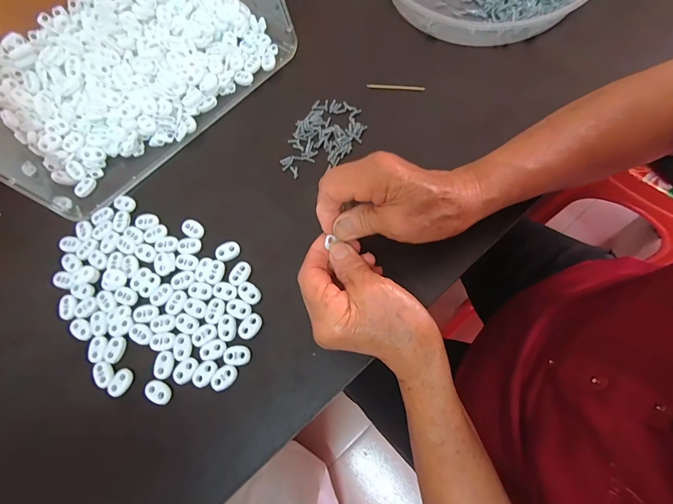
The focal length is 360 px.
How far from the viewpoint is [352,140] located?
35.3 centimetres

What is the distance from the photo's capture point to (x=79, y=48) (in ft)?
1.18

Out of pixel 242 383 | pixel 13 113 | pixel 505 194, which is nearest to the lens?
pixel 505 194

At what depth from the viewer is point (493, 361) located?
0.41 m

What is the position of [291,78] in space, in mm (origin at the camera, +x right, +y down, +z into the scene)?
(-49, -190, 390)

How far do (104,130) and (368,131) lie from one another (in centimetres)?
27.4

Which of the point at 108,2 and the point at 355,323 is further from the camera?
the point at 108,2

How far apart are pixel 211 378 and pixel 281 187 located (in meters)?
0.18

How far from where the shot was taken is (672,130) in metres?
0.25

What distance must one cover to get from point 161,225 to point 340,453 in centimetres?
84.8

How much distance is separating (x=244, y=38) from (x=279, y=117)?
0.11m

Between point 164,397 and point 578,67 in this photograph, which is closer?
point 164,397

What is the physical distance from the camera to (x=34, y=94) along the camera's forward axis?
1.184 ft

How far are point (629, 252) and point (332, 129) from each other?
41.28 inches

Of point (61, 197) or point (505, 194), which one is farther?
point (61, 197)

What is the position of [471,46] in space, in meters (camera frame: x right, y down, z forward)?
(0.142, -0.215, 0.374)

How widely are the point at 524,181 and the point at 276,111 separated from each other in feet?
0.83

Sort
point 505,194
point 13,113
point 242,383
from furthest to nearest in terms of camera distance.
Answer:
point 13,113
point 242,383
point 505,194

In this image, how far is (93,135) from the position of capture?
1.212ft

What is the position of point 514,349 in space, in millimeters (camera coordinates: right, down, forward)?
(192, 105, 385)

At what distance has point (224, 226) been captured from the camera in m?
0.34

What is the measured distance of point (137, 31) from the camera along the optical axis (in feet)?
1.23

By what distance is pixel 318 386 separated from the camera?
11.22 inches
